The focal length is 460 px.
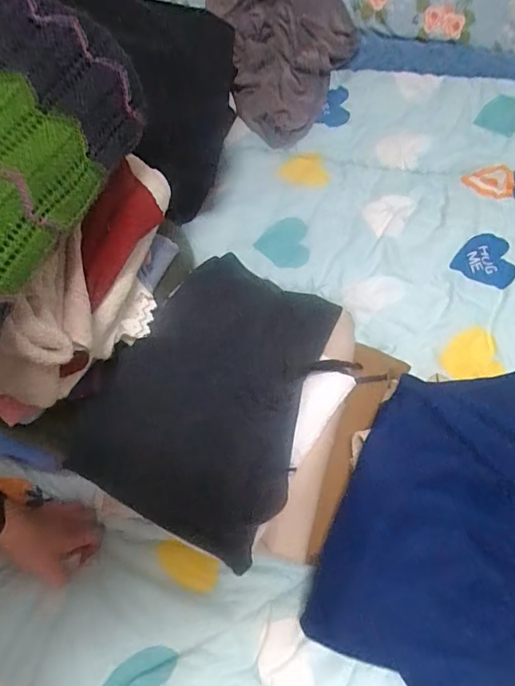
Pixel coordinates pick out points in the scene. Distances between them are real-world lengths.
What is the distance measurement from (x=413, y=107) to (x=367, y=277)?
31.6 centimetres

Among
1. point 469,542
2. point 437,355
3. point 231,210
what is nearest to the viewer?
point 469,542

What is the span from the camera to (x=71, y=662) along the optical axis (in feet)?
1.63

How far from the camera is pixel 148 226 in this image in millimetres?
454

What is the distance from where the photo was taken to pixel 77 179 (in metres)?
0.33

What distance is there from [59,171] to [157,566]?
0.44 metres

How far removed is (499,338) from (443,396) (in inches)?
6.27

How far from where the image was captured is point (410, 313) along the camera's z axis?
616mm

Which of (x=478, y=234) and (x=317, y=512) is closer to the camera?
(x=317, y=512)

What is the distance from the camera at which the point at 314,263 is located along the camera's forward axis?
2.102ft

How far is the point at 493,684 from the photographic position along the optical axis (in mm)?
423

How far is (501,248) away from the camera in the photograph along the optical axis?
630 millimetres

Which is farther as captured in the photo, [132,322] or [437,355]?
[437,355]

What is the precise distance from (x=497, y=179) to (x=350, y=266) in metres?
0.26

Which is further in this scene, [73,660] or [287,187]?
[287,187]

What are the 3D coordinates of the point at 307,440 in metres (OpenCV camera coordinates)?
(0.052, 0.103, 0.489)

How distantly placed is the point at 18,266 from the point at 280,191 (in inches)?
18.67

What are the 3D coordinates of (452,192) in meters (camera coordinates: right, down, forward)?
(0.284, -0.220, 0.674)

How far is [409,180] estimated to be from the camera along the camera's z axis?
68.1 cm

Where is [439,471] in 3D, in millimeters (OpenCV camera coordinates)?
(175, 123, 446)

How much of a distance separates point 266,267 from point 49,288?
33.6 centimetres

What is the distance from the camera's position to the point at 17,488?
0.59m

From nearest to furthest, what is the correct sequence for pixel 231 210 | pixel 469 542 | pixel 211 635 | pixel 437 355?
pixel 469 542
pixel 211 635
pixel 437 355
pixel 231 210
